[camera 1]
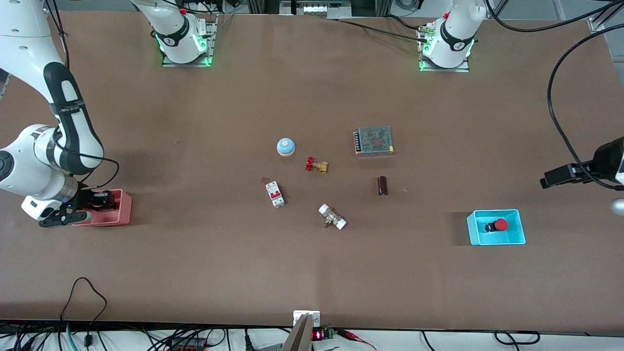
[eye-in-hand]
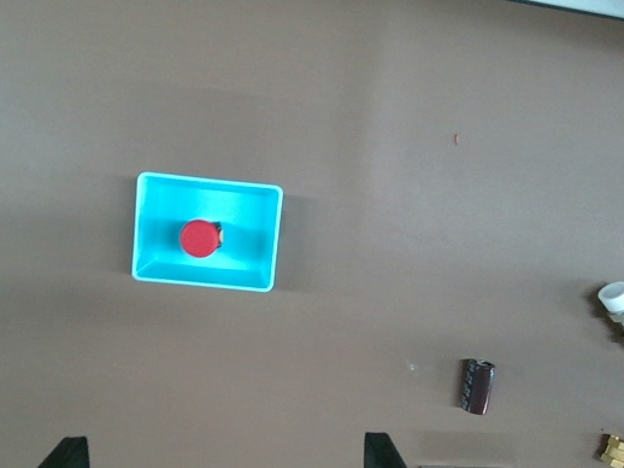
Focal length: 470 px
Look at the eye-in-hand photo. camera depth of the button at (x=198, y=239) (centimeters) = 46.3
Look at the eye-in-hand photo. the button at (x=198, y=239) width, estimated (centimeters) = 4.0
